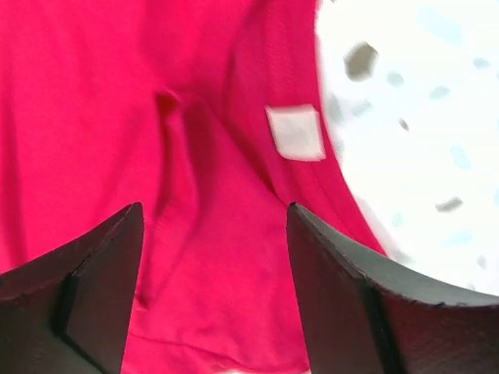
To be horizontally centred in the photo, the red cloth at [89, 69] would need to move right.
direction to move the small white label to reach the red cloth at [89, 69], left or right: left
